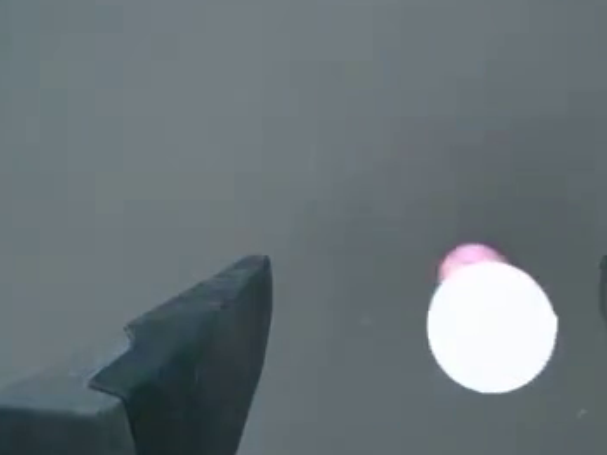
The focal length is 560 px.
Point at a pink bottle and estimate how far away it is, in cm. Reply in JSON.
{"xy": [489, 322], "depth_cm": 11.8}
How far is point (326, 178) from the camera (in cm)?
18.2
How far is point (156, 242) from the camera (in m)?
0.186
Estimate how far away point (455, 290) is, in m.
0.121
